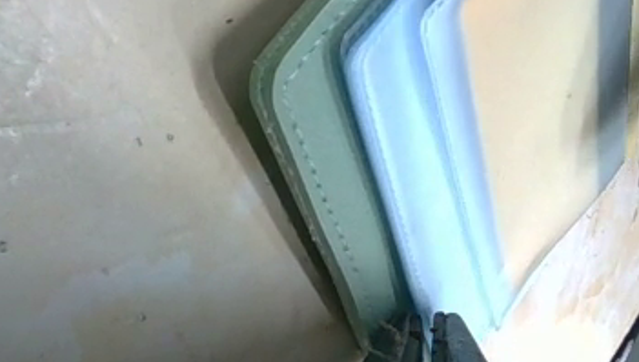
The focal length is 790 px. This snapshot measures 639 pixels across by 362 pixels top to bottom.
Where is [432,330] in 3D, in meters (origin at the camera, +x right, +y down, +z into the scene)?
(0.020, 0.026, 0.134)

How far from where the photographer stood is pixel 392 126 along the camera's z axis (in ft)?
0.382

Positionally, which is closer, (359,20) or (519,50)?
(359,20)

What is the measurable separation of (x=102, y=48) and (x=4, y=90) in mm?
11

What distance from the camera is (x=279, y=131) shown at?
0.346 ft

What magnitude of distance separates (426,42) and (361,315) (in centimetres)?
4.7

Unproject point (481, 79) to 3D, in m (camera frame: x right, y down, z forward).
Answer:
(0.027, -0.017, 0.129)

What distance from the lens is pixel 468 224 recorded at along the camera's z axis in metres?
0.142

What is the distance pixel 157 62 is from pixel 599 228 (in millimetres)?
178

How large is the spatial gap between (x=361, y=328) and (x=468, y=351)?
23mm

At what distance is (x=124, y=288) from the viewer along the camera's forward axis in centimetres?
9.8

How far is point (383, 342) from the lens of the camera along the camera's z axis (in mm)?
124

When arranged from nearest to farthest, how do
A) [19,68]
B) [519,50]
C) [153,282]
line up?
[19,68]
[153,282]
[519,50]

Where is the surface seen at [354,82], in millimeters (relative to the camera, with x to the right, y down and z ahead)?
(5, -13, 108)

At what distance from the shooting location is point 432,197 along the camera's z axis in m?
0.130

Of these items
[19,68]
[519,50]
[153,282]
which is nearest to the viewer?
[19,68]

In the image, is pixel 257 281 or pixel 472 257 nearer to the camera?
pixel 257 281

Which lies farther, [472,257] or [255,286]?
[472,257]

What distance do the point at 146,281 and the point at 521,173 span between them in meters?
0.079

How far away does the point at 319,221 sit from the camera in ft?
0.382

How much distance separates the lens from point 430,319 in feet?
0.459

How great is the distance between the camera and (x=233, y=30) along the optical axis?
0.101 meters
